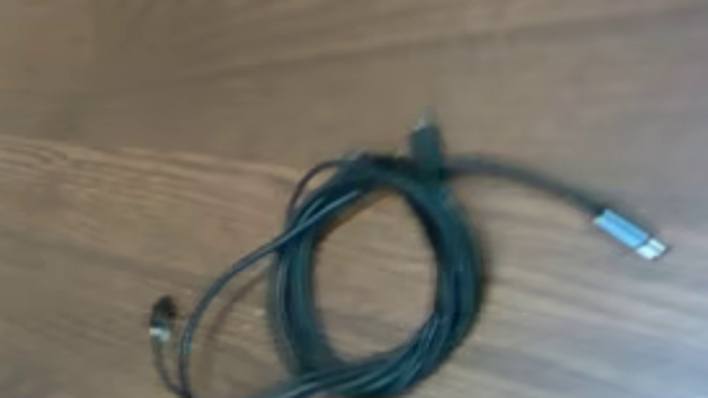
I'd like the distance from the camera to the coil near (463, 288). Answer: It's about 40.0 cm away.
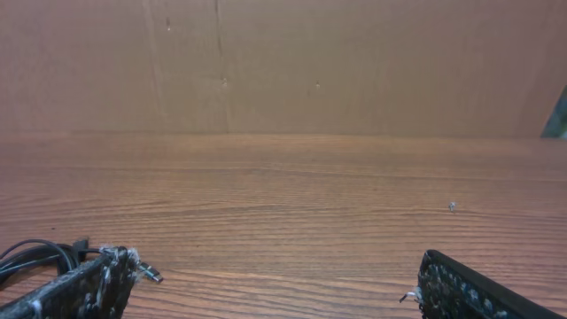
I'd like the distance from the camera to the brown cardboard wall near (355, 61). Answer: It's about 54.8 cm away.
